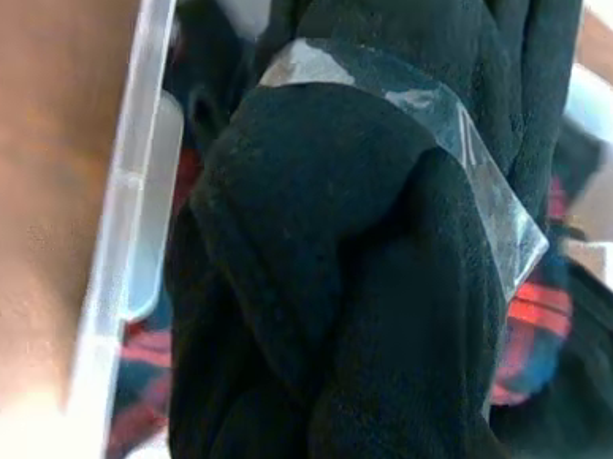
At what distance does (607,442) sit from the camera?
29.1cm

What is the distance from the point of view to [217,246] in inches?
3.37

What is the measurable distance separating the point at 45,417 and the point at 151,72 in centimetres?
19.1

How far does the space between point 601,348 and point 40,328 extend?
332 millimetres

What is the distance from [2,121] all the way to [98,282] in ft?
0.516

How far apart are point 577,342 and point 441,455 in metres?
0.292

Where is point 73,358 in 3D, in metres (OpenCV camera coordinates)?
(-0.118, 0.067, 0.282)

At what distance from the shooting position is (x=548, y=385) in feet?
0.944

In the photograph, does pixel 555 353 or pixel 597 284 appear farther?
pixel 597 284

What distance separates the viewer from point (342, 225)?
0.286 ft

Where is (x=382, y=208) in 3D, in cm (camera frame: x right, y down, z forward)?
(1.4, -0.4, 9.0)

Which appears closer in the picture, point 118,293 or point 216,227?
point 216,227

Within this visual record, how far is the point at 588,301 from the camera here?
32.7cm

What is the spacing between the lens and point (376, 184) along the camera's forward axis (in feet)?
0.296

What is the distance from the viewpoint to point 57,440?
275 mm

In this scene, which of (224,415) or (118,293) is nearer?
(224,415)

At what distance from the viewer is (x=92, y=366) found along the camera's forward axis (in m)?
0.162

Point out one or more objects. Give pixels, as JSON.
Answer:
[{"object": "dark fleece garment", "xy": [350, 279]}]
